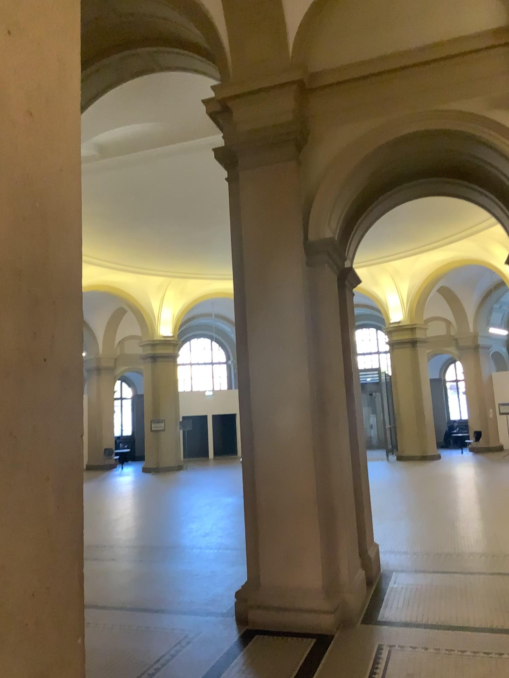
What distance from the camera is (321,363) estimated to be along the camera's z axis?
15.9 ft

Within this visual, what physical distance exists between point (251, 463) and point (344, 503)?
2.81 ft

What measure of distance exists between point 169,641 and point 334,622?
4.14 ft

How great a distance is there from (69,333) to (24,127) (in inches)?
20.2

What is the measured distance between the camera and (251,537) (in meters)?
4.71

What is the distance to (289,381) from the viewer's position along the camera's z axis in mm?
4812

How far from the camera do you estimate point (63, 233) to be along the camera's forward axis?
148 cm

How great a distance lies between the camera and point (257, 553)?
4.68 metres

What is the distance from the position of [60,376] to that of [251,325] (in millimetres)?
3596

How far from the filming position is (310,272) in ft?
16.2

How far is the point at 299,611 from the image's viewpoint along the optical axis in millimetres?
4418

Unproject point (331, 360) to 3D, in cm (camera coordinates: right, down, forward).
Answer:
(67, 25, 487)

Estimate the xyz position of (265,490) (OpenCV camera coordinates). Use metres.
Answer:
(0.10, 1.33, 4.75)

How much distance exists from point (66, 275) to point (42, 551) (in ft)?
2.19

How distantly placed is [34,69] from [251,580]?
4264 mm

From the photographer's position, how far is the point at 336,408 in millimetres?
4863

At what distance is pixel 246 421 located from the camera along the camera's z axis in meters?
4.87

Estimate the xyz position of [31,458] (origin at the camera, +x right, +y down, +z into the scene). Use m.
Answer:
(-0.51, 0.29, 1.29)
